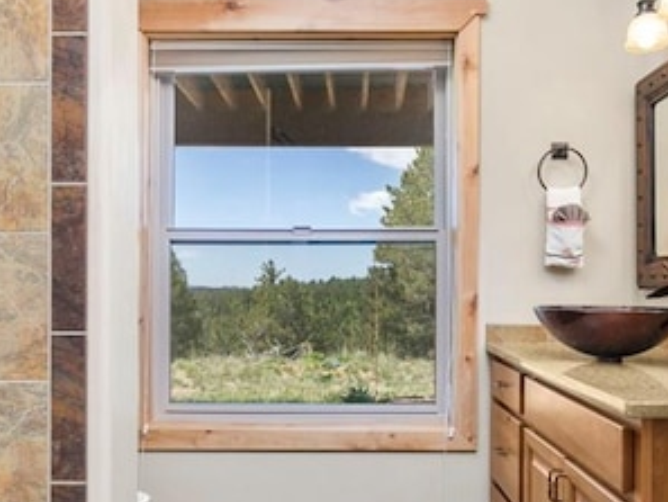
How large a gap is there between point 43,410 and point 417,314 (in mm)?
1758

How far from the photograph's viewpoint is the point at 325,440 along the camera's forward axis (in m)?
2.56

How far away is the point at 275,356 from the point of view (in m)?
2.72

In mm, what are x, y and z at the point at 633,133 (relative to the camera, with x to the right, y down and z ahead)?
(1155, -445, 2598)

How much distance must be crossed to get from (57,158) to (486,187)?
1.79 m

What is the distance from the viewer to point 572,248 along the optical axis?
2.51m

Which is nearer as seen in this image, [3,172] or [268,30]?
[3,172]

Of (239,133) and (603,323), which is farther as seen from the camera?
(239,133)

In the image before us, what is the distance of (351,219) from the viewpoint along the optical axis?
274cm

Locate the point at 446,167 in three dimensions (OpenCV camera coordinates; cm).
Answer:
(46, -33, 274)

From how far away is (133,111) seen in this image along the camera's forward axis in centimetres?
140

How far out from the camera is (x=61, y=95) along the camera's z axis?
1206 mm

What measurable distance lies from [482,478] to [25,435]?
6.05 feet

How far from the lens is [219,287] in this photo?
2744 mm

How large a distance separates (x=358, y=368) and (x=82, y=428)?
1.63 metres

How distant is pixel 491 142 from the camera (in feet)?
8.65

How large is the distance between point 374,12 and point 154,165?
1.06m

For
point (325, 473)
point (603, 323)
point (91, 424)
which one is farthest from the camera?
point (325, 473)

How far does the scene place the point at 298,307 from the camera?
8.95 ft

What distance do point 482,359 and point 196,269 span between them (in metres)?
1.21

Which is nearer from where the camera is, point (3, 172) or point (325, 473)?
point (3, 172)

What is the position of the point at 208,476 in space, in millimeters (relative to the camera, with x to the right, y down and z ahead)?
(-493, 887, 2563)

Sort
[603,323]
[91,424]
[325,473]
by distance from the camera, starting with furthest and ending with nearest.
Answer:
1. [325,473]
2. [603,323]
3. [91,424]
